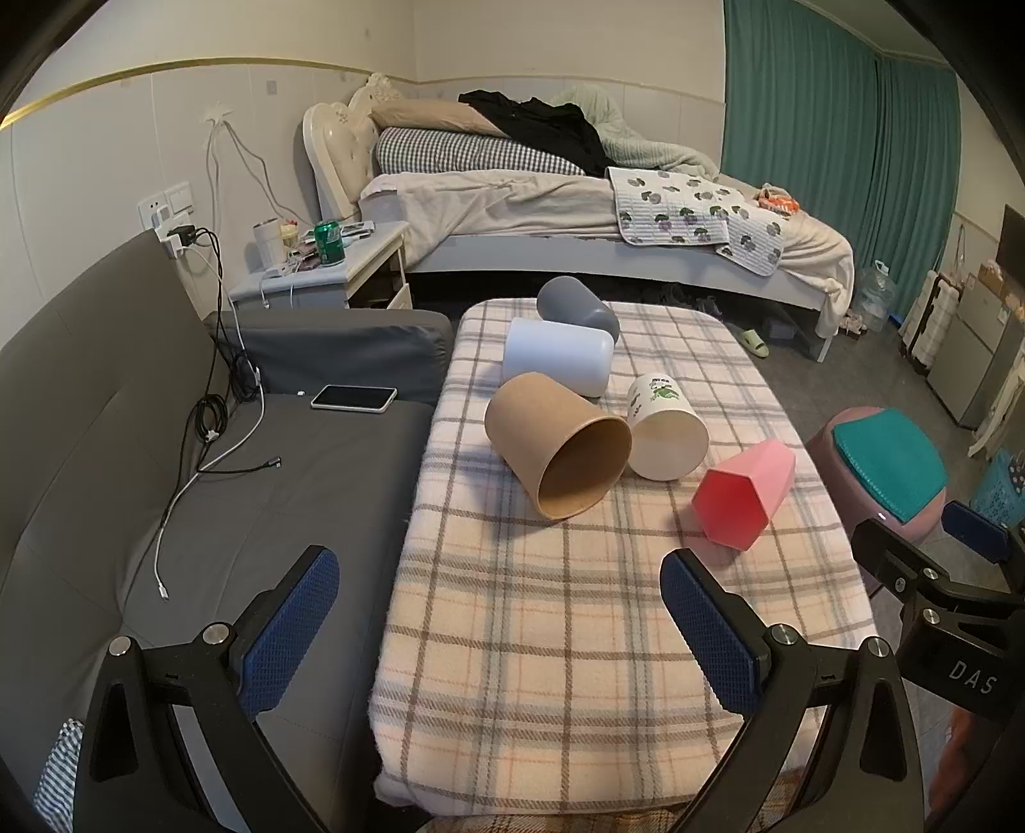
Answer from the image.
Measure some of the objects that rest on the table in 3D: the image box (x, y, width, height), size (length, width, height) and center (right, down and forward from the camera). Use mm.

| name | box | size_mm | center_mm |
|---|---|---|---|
| pink hexagonal cup | [692, 439, 104, 111] | [97, 55, 66] | [190, 60, 261] |
| brown paper cup | [484, 373, 148, 147] | [91, 82, 85] | [33, 16, 297] |

